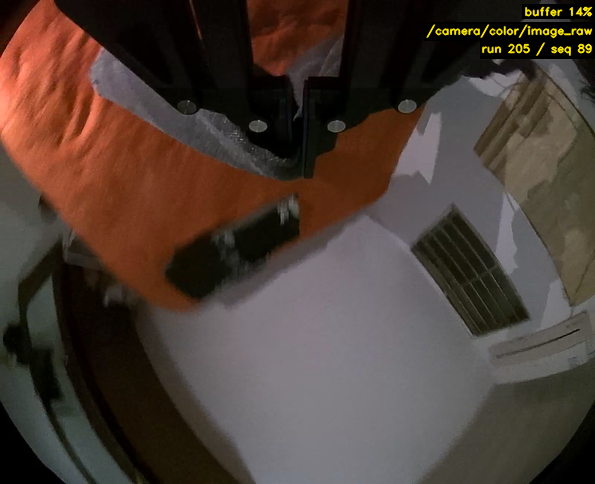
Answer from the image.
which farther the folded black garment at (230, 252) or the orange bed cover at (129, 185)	The folded black garment
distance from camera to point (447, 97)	34.9 inches
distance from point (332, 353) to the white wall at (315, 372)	5.9 inches
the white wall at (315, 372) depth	43.1 inches
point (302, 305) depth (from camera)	51.8 inches
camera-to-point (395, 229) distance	63.5 inches
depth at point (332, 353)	45.9 inches
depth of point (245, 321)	47.9 inches
